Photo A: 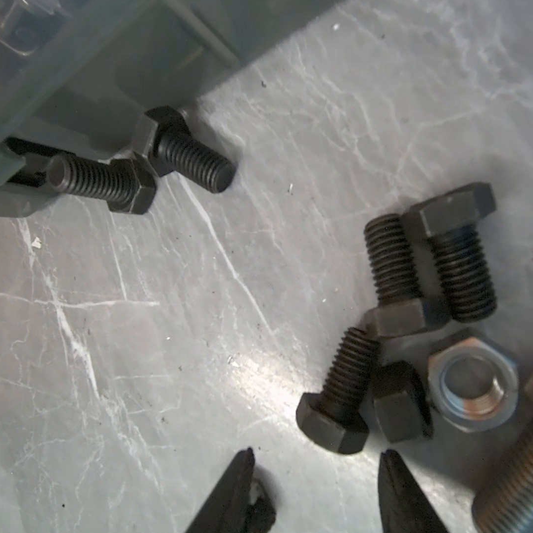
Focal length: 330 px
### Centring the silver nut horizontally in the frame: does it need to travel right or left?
Left

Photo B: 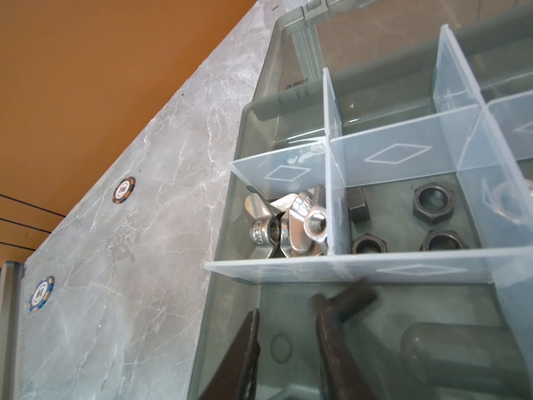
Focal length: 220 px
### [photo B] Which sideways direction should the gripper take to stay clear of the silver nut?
Left

